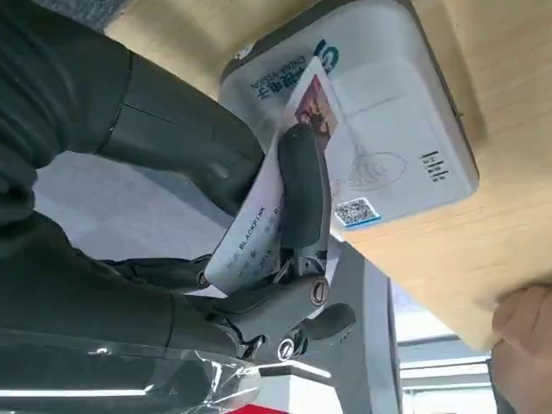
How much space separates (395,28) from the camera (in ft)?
0.396

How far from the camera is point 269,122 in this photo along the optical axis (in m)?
0.156

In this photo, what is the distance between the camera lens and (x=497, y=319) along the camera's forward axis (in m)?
0.370

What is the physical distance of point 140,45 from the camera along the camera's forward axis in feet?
0.529

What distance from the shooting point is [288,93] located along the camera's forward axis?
14.5 centimetres

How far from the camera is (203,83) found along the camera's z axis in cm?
17.5

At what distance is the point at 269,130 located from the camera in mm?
159
